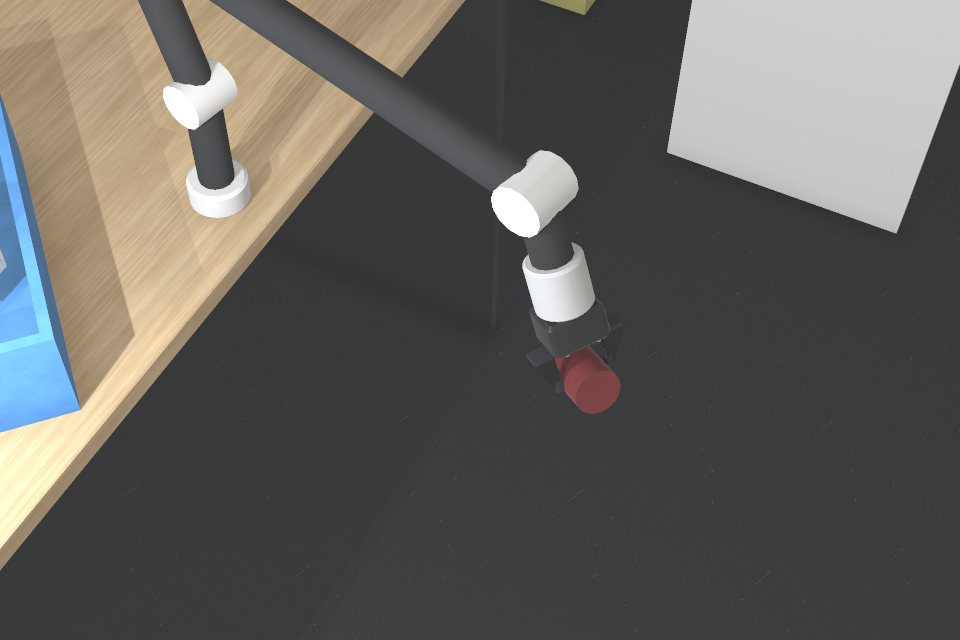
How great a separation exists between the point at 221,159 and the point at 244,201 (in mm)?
69

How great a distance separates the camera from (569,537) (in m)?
2.32

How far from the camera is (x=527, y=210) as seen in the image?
47.19 inches

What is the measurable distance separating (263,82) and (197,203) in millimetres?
236

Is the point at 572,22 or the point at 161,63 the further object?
the point at 572,22

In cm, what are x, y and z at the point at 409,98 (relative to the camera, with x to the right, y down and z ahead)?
(-6.4, -20.1, 124.3)

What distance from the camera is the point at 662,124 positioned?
2948mm

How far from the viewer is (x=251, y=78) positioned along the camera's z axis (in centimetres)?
173.5

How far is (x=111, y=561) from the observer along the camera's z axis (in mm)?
2277

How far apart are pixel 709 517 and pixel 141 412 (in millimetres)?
1023

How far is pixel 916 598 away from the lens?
7.395ft

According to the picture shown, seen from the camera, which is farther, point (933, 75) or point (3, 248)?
point (933, 75)

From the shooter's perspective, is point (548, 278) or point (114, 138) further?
point (114, 138)

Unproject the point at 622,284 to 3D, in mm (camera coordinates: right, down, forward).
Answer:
(277, -69, 2666)

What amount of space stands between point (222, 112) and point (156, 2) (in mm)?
153

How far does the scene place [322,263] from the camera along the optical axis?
269.0 cm

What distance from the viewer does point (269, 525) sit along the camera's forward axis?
232.3cm

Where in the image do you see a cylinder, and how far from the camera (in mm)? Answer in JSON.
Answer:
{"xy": [588, 380], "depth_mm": 1316}
